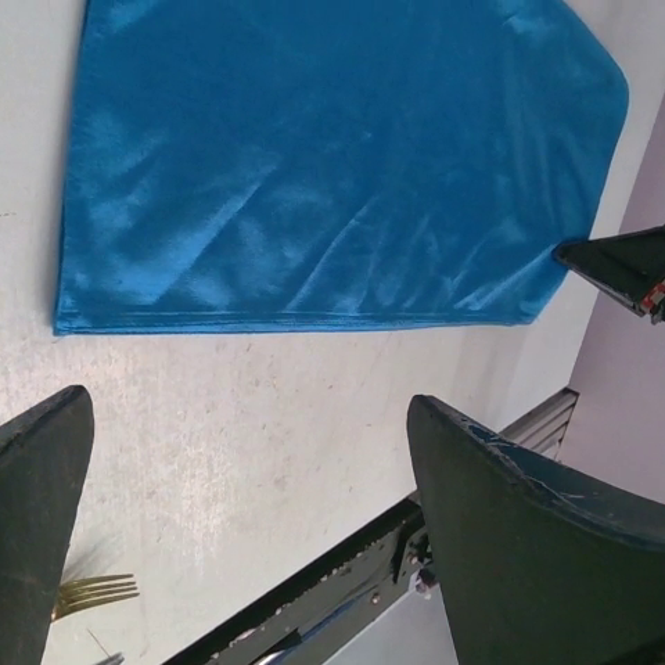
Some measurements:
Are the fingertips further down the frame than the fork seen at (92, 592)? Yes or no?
No.
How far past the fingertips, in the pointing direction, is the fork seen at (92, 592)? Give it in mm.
It's 13 millimeters.
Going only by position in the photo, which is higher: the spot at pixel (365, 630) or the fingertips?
In the photo, the fingertips appear higher than the spot at pixel (365, 630).
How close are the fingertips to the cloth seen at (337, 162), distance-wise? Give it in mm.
Approximately 215 millimeters.
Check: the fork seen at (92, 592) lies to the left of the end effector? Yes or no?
yes
